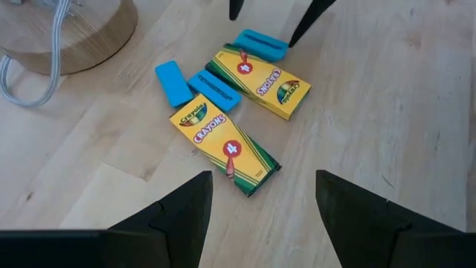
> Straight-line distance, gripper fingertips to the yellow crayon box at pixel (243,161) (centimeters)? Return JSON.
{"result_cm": 7.8}
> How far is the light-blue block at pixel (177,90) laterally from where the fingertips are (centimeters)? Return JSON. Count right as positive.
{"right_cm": -6.9}
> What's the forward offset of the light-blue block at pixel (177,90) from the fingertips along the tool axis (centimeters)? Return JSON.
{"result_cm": 12.8}
